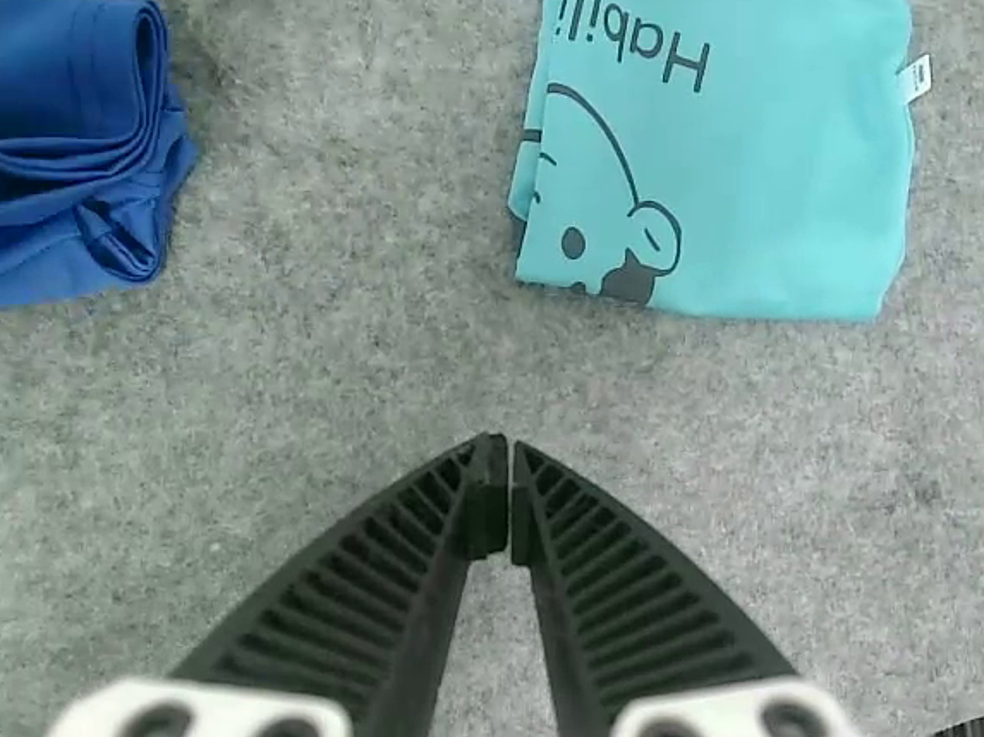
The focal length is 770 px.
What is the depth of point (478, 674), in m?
0.285
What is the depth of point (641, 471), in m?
0.303
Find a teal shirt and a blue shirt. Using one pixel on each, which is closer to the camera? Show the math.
Teal shirt: pixel (715, 126), depth: about 29.5 cm
Blue shirt: pixel (71, 126), depth: about 22.8 cm
Compare the depths: 22.8 < 29.5
Answer: blue shirt
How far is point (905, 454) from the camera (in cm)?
33.3
